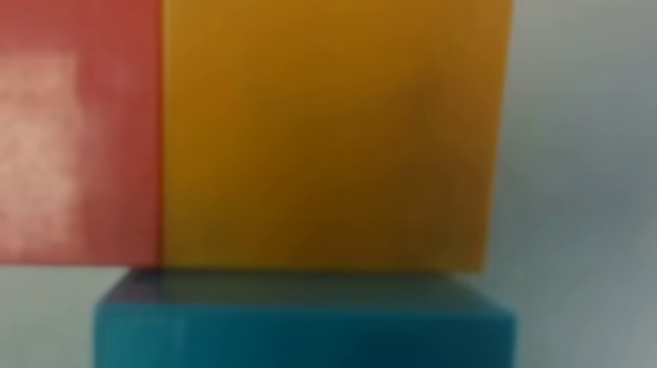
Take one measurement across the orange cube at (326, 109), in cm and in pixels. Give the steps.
True span ≈ 4.1 cm
Opposite edges: (164, 109), (500, 111)
Span in pixels = √((500 - 164)² + (111 - 109)²) = 336 px
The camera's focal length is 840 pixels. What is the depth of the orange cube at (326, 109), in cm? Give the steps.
Depth = focal length × true span / span in pixels = 840 × 4.1 / 336 = 10.2 cm
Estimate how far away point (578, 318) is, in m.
0.149
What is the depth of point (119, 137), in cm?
10.4
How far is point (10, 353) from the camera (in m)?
0.140
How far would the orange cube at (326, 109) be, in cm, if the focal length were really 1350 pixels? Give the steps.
Depth = focal length × true span / span in pixels = 1350 × 4.1 / 336 = 16.5 cm
